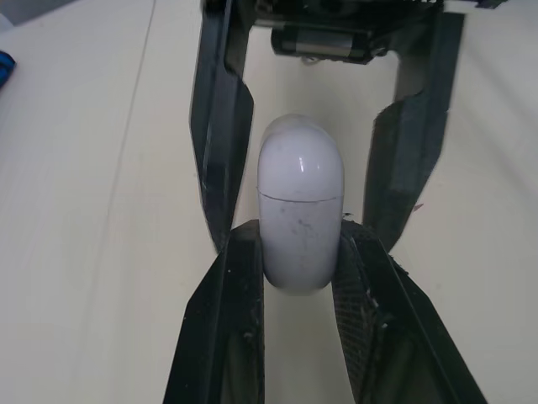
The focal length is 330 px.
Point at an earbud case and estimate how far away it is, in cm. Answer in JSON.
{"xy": [301, 210], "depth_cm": 7.4}
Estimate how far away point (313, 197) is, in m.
0.074
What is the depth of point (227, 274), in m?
0.068
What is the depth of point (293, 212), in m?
0.074
